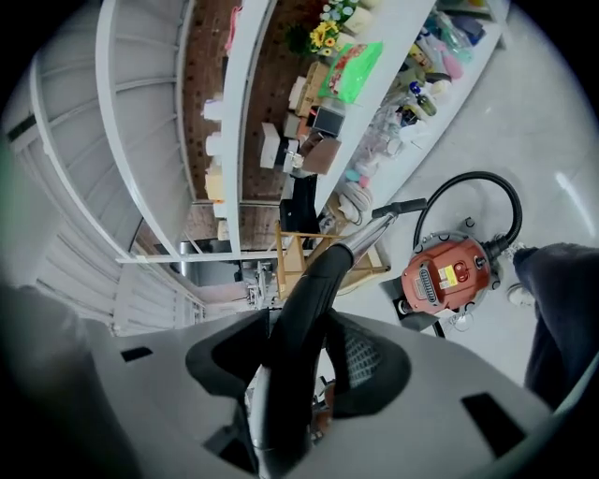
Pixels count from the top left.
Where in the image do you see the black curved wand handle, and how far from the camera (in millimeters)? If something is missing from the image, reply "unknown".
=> column 304, row 308, 99 millimetres
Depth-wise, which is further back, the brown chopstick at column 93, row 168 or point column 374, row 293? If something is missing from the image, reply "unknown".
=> unknown
